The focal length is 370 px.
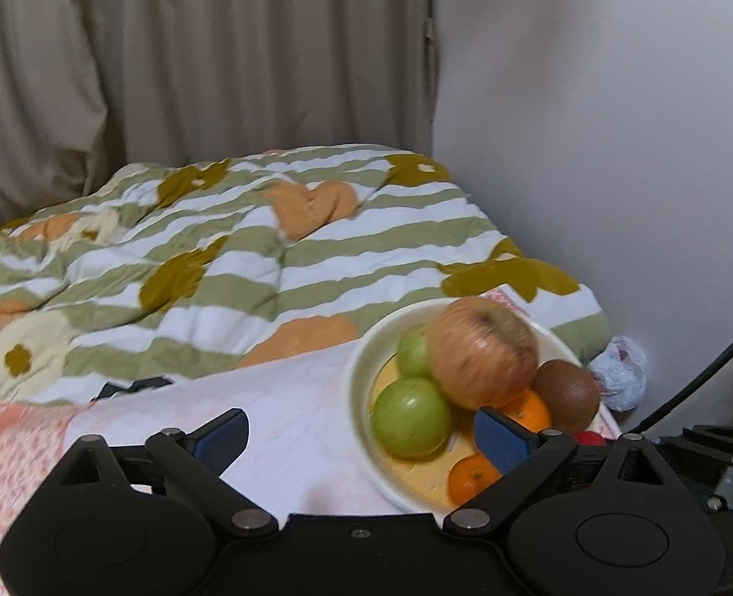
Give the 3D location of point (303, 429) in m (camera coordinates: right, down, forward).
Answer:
(-0.047, 0.098, 0.264)

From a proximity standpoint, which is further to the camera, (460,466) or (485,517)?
(460,466)

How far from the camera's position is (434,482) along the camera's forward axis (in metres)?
0.231

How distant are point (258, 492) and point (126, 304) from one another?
54.2cm

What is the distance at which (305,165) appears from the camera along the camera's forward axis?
1043 mm

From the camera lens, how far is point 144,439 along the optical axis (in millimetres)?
245

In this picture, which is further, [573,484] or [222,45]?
[222,45]

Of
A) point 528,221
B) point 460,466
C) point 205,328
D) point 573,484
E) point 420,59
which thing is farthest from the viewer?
point 420,59

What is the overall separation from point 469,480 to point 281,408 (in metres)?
0.152

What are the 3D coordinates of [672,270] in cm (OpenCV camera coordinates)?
(57.9, -6.7, 52.7)

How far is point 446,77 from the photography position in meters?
1.061

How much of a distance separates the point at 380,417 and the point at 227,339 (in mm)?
379

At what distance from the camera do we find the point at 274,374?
31.5 centimetres

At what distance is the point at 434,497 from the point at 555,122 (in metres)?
0.840

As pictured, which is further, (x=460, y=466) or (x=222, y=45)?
(x=222, y=45)

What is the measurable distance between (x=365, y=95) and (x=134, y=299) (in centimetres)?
107.6

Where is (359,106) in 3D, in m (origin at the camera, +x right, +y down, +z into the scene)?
(-0.026, -0.722, 1.270)

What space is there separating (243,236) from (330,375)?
47.3 cm

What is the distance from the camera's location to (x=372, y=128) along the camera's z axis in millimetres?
1339

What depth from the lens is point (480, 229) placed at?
0.783m

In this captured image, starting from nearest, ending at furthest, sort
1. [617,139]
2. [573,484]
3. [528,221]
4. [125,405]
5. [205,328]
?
[573,484], [125,405], [205,328], [617,139], [528,221]

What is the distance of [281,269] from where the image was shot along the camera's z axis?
702mm

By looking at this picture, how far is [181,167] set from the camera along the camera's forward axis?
106.4 centimetres
